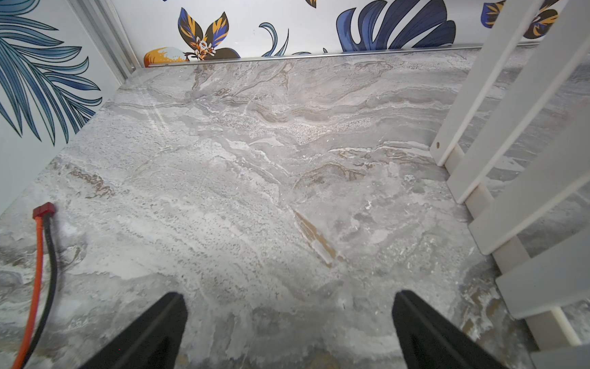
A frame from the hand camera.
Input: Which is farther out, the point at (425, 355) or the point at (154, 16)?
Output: the point at (154, 16)
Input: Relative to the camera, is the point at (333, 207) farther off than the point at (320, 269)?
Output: yes
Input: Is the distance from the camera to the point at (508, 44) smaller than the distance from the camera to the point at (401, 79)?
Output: yes
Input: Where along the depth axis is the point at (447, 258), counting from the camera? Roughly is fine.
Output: 16 centimetres
